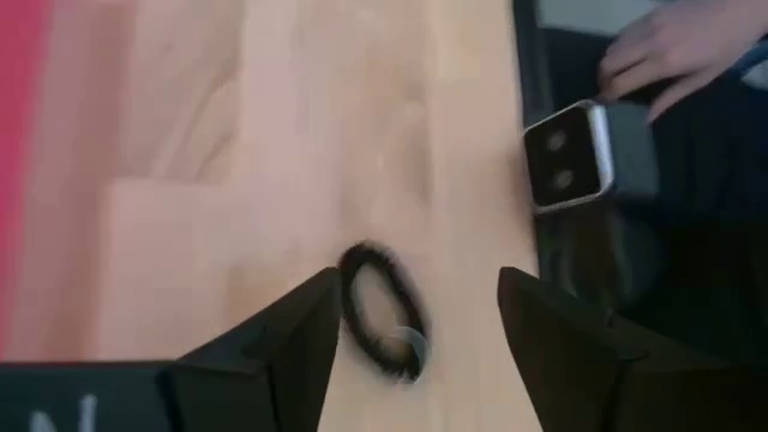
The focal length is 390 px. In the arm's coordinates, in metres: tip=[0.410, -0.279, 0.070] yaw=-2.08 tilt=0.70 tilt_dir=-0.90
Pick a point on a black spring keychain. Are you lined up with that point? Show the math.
Black spring keychain: at (383, 309)
Going straight down, the gripper lands at: (365, 304)
Gap right in the image ~ 0.008 m
Gap up in the image ~ -0.002 m
Image right, in the arm's axes = (cos(yaw), sin(yaw)) = (cos(-2.08), sin(-2.08)) = (-0.487, -0.873)
Image up, in the arm's axes = (-sin(yaw), cos(yaw)) = (0.873, -0.487)
Move = gap right * image right + gap up * image up = 0.008 * (-0.487, -0.873) + (-0.002) * (0.873, -0.487) = (-0.006, -0.006) m
Goal = tip + move = (0.410, -0.279) + (-0.006, -0.006) = (0.404, -0.285) m
Distance to move = sqrt((-0.006)**2 + (-0.006)**2) = 0.008 m
Lined up (within 0.02 m)? 0.008 < 0.02, so yes
